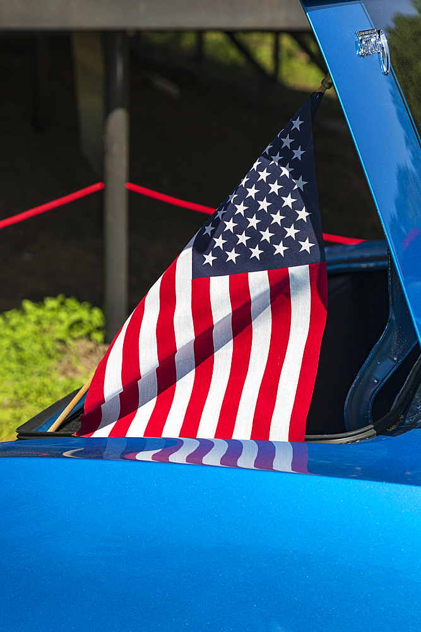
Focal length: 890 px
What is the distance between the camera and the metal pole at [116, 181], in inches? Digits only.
171.0
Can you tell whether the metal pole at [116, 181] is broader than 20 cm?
no
